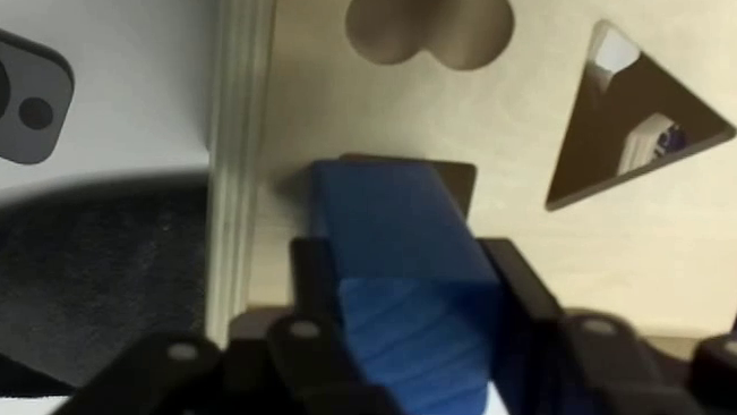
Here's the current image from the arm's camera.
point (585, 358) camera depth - 12.4 cm
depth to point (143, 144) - 32.6 cm
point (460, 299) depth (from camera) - 15.5 cm
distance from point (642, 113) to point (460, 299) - 9.1 cm
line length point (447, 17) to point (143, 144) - 17.0 cm
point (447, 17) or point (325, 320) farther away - Point (447, 17)
